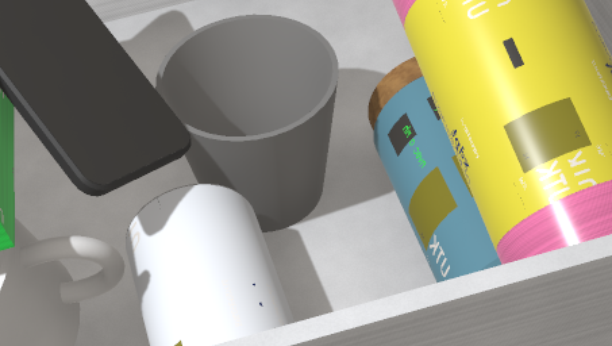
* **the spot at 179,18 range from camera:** 79.3 cm
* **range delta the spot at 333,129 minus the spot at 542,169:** 21.8 cm
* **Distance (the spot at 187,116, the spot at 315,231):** 9.0 cm
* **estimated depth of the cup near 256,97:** 68.8 cm
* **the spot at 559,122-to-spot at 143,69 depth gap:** 26.2 cm
